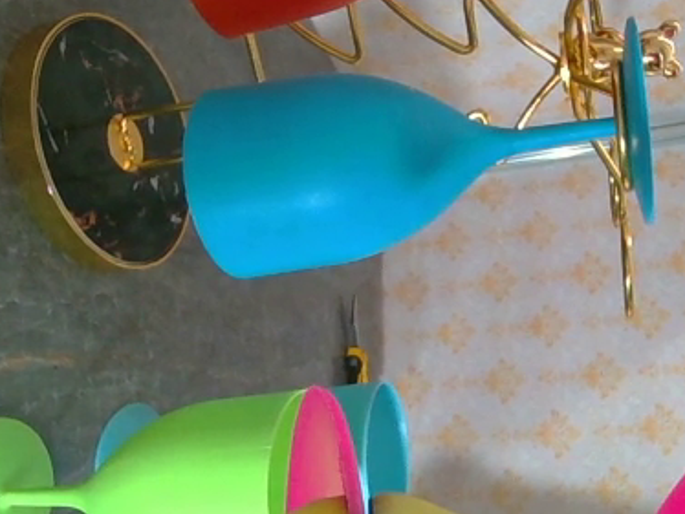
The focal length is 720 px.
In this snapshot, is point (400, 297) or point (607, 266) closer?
point (607, 266)

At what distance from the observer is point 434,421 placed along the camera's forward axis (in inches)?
36.90

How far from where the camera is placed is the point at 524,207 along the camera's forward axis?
103.0 centimetres

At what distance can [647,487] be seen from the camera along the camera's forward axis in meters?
0.816

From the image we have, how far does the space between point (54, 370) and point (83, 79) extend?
165 mm

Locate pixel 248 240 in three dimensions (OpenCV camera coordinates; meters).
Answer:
(-0.036, -0.006, 0.281)

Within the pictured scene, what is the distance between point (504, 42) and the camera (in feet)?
2.913

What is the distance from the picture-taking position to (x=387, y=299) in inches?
40.95

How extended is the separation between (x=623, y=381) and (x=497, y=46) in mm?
445

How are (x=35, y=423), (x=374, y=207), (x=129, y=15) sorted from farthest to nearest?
(x=129, y=15)
(x=35, y=423)
(x=374, y=207)

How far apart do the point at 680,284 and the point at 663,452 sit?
218 mm

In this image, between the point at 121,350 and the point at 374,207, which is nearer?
the point at 374,207

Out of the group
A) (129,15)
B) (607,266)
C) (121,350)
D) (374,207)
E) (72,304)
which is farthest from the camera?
(607,266)

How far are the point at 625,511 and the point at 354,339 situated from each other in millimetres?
372

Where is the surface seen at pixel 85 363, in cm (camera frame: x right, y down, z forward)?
(-14.8, 6.1, 42.0)

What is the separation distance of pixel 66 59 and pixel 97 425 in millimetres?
209

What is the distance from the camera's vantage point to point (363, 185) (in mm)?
265

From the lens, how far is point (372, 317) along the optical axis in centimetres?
96.7

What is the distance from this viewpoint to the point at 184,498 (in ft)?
0.887

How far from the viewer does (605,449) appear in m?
0.850

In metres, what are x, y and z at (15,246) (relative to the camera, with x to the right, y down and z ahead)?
(-0.170, -0.006, 0.381)

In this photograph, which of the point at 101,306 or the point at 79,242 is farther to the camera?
the point at 101,306

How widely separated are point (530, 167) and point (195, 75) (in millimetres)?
617
